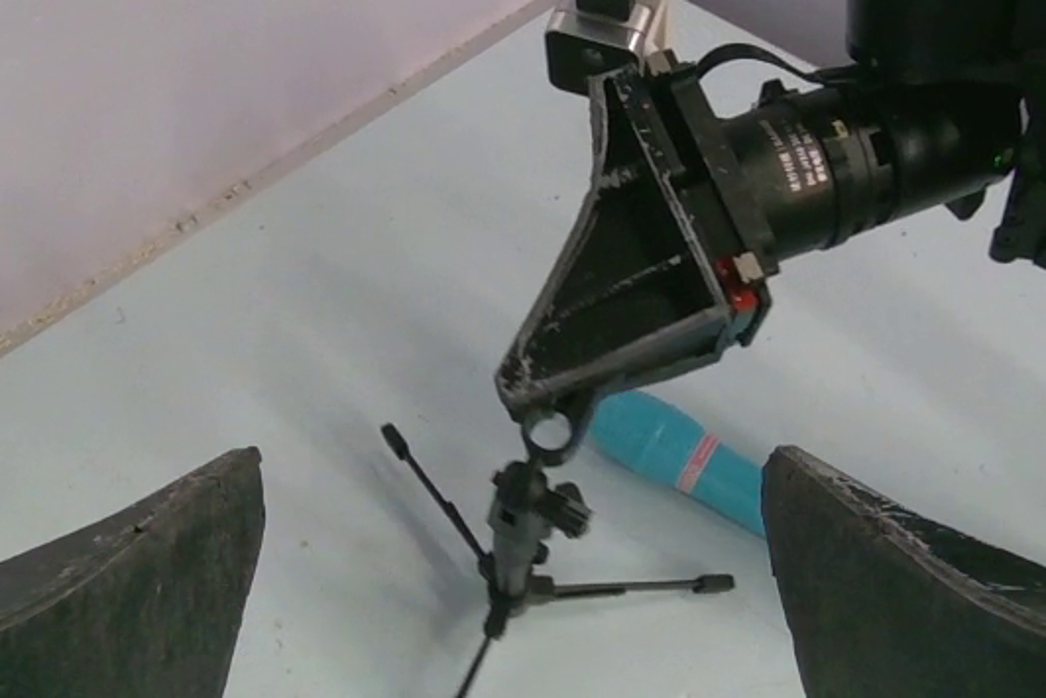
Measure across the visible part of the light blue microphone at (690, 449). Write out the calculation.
Actual size ≈ 3.8 cm
Edges: (672, 486), (702, 427)
Size in the image = √((702 - 672)² + (486 - 427)²) = 66 px
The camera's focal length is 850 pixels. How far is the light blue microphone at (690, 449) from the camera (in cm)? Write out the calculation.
Depth = focal length × actual size / size in the image = 850 × 3.8 / 66 = 48.9 cm
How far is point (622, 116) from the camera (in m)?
0.296
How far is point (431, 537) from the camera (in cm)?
48.7
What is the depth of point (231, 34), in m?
0.577
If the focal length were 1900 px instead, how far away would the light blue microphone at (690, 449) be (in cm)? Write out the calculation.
Depth = focal length × actual size / size in the image = 1900 × 3.8 / 66 = 109.4 cm
